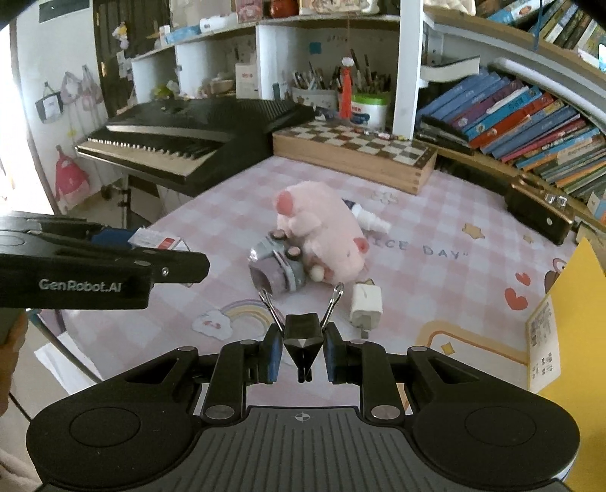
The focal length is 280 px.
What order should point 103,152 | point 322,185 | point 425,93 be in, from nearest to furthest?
point 322,185, point 425,93, point 103,152

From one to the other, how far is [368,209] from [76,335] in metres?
0.40

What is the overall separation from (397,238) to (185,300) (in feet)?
0.83

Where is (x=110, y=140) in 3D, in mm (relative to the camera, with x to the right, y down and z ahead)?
(-660, -413, 726)

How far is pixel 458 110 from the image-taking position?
476 mm

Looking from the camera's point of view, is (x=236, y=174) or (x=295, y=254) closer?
(x=295, y=254)

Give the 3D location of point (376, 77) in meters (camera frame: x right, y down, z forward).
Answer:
(0.198, -0.509, 0.641)

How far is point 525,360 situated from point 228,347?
0.893 ft

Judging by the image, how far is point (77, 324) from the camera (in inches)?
9.12

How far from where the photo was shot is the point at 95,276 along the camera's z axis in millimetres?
85

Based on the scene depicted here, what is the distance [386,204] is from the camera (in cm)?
39.5

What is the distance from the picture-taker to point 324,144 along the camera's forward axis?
459mm

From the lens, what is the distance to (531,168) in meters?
0.44

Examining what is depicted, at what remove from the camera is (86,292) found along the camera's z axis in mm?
84

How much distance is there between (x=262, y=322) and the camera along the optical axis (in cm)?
24.6

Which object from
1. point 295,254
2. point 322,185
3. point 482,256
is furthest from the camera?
point 482,256

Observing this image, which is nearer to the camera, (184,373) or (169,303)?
(184,373)

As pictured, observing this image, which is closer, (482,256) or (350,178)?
(482,256)

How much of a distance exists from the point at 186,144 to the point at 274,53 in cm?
38.5

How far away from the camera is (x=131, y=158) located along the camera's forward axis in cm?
57.7

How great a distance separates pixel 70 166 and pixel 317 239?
2.43 meters

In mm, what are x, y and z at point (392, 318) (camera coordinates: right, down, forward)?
(81, 52, 248)

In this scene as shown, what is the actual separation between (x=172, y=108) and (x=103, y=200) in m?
1.74
